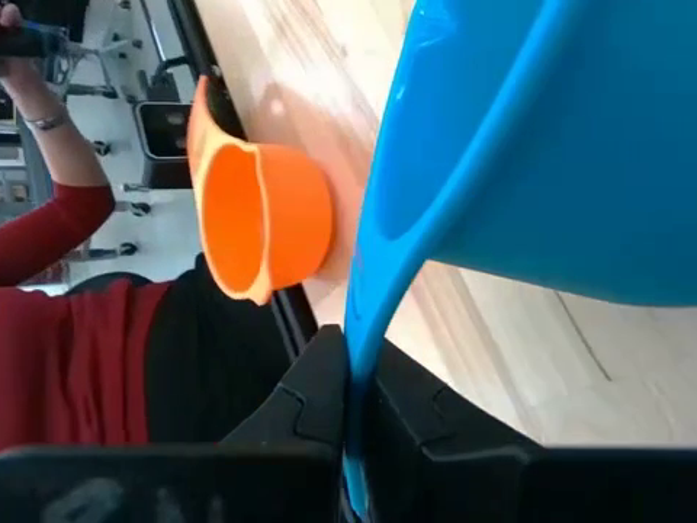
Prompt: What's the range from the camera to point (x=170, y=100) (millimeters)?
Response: ~285 millimeters.

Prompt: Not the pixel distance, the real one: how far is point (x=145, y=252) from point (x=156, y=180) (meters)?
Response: ~3.166 meters.

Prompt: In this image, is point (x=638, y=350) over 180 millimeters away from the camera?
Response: Nope.

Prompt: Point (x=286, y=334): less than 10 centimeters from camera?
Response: Nope.

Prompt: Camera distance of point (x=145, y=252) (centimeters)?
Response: ~314.6 centimeters.

